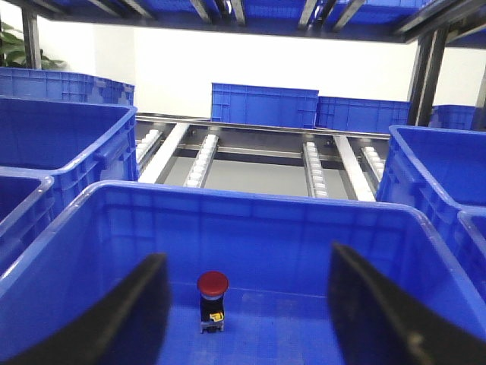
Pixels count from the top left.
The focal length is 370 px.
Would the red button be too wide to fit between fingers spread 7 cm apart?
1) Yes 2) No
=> 2) No
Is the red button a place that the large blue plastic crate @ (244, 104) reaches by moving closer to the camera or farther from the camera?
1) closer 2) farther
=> 1) closer
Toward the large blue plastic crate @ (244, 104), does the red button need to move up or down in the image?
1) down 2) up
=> 2) up
